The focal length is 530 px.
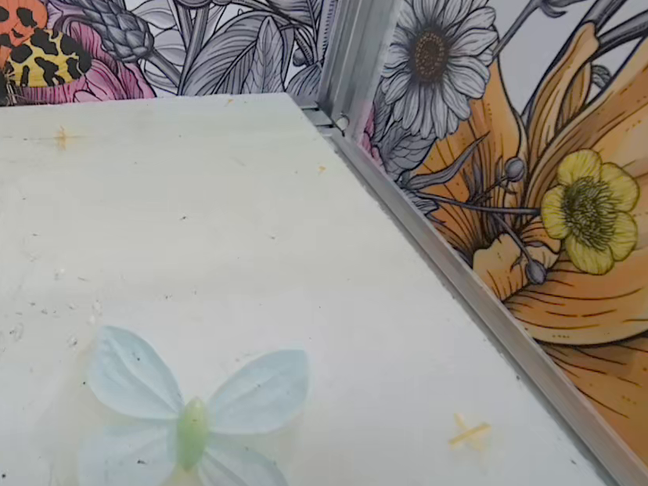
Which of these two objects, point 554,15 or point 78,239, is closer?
point 78,239

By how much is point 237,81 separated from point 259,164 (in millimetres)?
138

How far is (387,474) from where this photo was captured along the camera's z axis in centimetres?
23.2

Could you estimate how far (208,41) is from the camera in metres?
0.45

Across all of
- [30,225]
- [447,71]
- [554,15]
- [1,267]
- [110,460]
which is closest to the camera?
[110,460]

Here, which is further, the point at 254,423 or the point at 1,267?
the point at 1,267

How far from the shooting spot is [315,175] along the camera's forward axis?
0.39 meters

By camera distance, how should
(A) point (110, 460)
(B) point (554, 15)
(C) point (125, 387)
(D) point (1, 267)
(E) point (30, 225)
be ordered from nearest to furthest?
(A) point (110, 460), (C) point (125, 387), (D) point (1, 267), (E) point (30, 225), (B) point (554, 15)

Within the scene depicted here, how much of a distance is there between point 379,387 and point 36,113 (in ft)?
1.01

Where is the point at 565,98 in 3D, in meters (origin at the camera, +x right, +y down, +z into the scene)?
(0.134, -0.079, 0.354)

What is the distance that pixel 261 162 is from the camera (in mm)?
383

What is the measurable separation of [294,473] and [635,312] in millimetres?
213

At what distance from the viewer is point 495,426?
26.6 cm

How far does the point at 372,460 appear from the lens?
23.4 cm

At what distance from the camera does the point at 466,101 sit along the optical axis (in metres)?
0.42

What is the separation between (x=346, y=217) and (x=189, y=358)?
153 mm

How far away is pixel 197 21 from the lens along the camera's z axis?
430mm

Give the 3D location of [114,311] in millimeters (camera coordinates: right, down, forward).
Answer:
(-107, 33, 251)

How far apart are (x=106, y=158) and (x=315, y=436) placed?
8.92 inches

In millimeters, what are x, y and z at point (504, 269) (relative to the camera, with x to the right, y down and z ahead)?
(116, 18, 404)

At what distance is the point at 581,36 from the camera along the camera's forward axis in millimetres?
342

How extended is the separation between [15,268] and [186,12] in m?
0.26
